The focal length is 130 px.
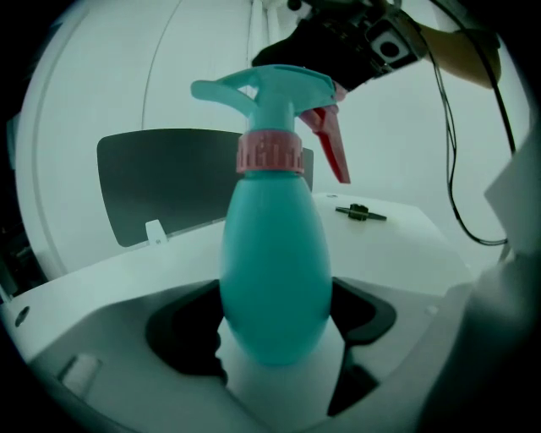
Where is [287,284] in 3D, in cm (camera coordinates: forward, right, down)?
(6.2, 0.8, 3.6)

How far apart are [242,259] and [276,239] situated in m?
0.022

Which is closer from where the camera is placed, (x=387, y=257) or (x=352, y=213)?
(x=387, y=257)

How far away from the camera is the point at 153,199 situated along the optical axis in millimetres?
215

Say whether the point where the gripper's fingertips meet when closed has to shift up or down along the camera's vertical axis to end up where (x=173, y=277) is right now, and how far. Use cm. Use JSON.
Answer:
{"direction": "down", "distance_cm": 4.1}

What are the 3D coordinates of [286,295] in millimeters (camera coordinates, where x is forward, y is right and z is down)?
(62, 8, 43)

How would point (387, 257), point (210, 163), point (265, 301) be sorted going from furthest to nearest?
point (210, 163)
point (387, 257)
point (265, 301)

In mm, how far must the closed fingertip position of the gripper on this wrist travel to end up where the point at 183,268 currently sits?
170

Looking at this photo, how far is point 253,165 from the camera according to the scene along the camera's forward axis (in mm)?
70

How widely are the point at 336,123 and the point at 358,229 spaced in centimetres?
26.8

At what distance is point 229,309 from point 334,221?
0.336 metres

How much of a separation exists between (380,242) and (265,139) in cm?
30.1

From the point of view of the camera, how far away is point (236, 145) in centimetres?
32.7

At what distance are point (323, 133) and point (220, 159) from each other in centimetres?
28.6

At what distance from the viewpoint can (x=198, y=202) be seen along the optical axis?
294 millimetres

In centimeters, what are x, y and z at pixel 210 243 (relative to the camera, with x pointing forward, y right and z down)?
(24.8, -12.9, 5.9)

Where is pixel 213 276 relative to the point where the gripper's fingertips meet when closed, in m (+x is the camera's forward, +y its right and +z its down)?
(0.055, -0.093, 0.036)

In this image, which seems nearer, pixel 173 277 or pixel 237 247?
pixel 237 247

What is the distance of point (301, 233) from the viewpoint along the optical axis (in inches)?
2.63

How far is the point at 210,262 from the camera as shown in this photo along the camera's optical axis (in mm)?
194

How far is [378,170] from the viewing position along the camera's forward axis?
572 millimetres

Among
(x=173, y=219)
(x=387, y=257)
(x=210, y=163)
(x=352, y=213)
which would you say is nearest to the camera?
(x=387, y=257)

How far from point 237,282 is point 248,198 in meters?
0.048

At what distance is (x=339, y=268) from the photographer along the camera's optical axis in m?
0.170

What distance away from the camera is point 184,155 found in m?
0.241

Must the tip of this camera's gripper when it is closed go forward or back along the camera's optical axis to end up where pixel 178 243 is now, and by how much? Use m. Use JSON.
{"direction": "forward", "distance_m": 0.132}

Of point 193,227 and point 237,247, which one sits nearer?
point 237,247
